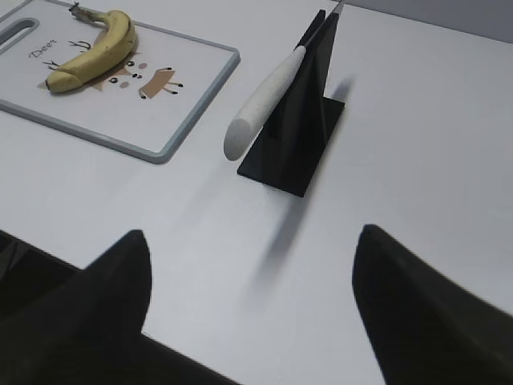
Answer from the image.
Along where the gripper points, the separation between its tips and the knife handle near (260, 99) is 19 centimeters.
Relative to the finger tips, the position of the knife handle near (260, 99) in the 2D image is higher.
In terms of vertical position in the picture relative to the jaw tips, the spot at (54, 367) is further down.
